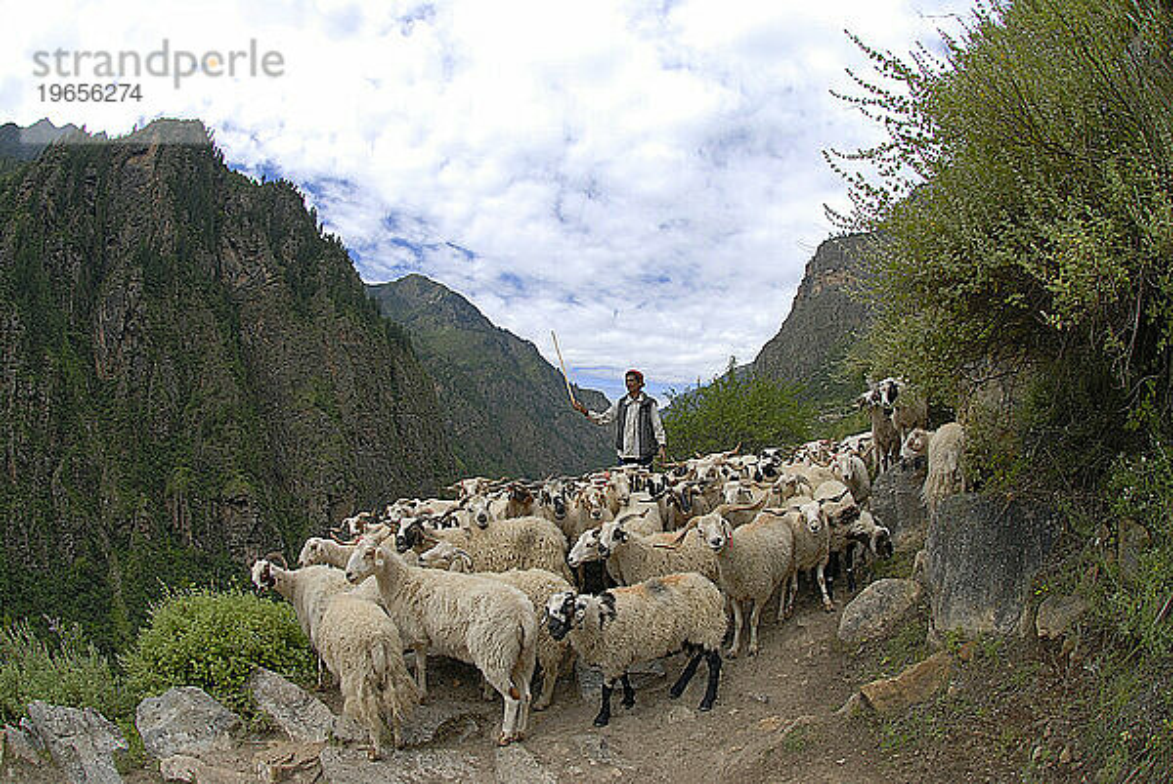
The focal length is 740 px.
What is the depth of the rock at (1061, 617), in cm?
496.5
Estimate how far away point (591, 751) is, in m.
5.992
